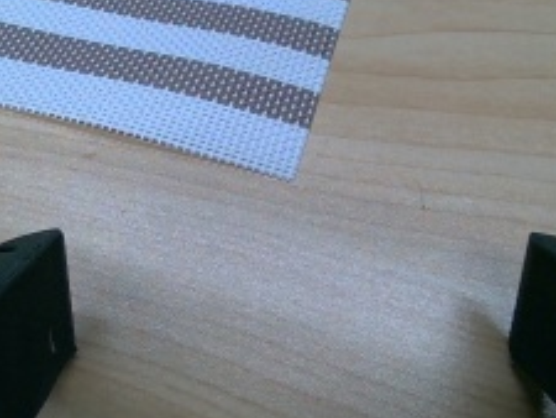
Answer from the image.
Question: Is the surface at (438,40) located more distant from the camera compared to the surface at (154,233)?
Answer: yes

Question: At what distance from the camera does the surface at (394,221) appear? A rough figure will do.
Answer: 0.11 m

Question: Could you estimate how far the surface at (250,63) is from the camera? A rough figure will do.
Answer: 0.13 m

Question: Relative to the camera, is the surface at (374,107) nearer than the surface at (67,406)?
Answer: no

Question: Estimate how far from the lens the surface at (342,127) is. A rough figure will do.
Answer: 0.13 m

